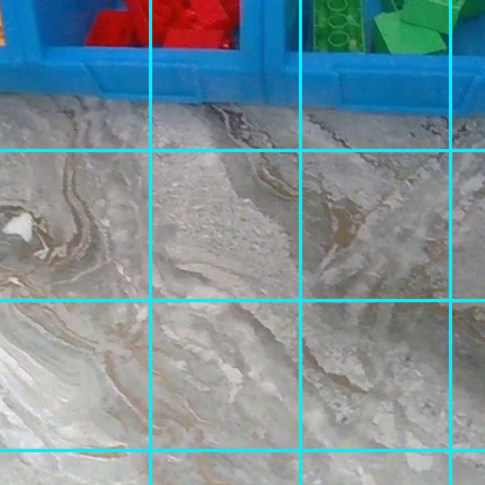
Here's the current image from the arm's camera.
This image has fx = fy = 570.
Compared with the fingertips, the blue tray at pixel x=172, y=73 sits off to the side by 0.7 inches left.
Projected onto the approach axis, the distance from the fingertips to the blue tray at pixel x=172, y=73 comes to 10.6 inches.
